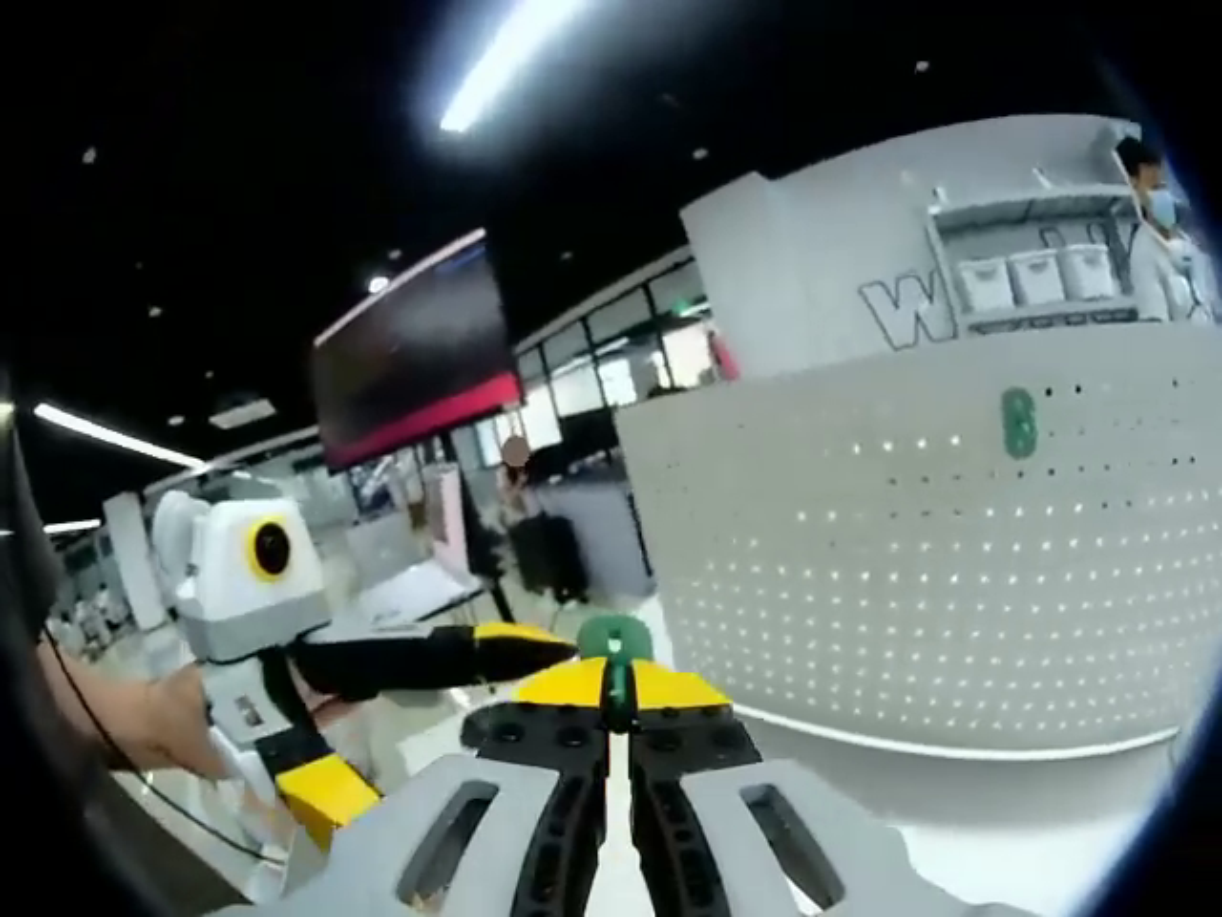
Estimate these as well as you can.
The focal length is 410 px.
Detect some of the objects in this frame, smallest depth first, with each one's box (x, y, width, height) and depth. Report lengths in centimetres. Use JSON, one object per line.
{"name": "large television screen", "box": [311, 231, 210, 239], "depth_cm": 67.5}
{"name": "black suitcase", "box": [510, 514, 78, 88], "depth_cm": 266.9}

